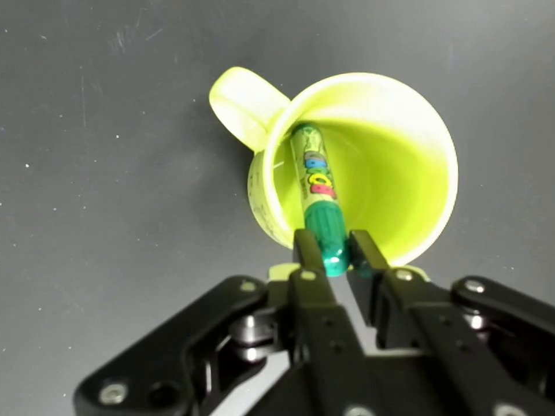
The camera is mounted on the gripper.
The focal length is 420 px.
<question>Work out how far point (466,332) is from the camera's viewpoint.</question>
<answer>9.6 cm from the camera.</answer>
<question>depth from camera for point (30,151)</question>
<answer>Estimated at 25.2 cm.</answer>
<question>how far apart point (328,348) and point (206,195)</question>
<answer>Looks like 19.2 cm.</answer>
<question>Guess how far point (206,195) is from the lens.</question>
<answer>Depth: 26.8 cm.</answer>
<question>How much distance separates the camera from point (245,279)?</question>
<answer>Looks like 12.1 cm.</answer>
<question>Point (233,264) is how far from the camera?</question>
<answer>Roughly 27.1 cm from the viewpoint.</answer>
